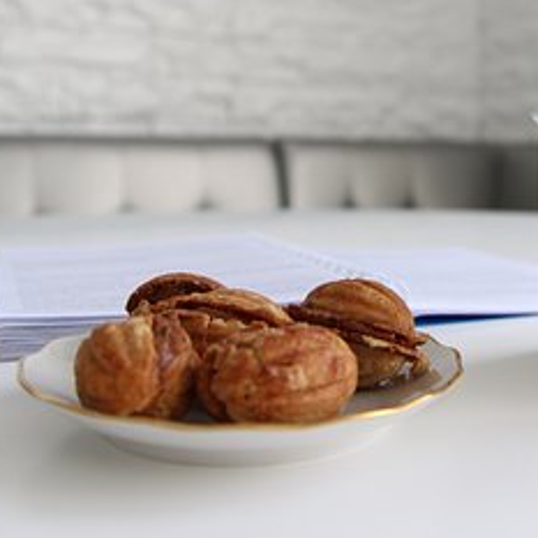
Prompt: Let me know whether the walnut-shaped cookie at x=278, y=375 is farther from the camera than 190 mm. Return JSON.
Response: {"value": true}

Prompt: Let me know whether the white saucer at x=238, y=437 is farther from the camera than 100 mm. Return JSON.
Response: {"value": true}

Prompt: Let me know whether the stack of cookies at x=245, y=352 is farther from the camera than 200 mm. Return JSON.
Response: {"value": true}

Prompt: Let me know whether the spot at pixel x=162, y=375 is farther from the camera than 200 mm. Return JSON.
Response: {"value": true}

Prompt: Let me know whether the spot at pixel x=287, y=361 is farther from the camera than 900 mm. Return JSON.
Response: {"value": false}

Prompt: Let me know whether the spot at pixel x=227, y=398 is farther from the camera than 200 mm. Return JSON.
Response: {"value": true}

